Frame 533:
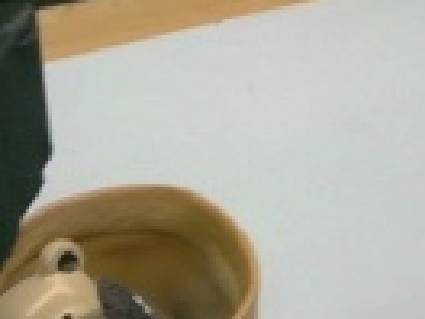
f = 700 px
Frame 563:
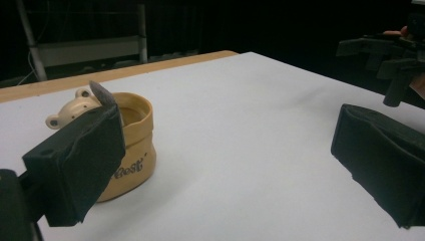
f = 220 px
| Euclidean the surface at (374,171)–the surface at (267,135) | 26 cm |
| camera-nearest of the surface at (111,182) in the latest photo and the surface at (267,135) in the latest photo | the surface at (111,182) in the latest photo |
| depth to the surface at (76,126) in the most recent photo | 7 cm |
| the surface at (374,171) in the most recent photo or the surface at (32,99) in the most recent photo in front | the surface at (374,171) in the most recent photo |
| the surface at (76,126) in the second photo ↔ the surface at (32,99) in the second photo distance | 36 cm |
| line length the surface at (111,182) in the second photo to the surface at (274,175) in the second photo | 18 cm |
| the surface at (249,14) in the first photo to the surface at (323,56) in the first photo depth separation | 8 cm |
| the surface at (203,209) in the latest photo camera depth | 21 cm |
